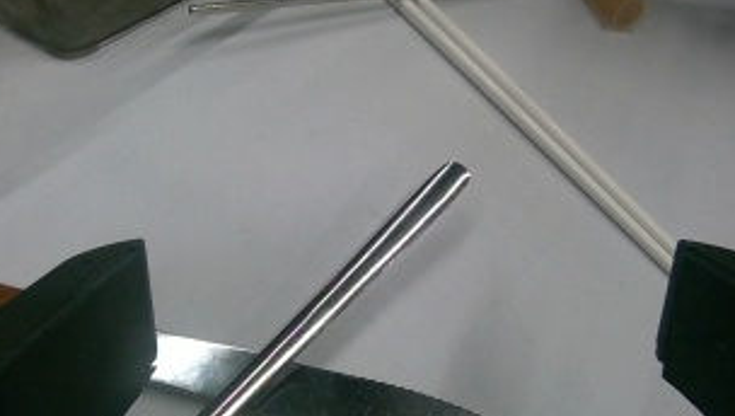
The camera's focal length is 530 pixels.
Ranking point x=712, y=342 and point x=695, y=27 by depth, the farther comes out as point x=695, y=27.
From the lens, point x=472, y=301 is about 157 millimetres away.
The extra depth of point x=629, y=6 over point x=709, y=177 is 67 millimetres.
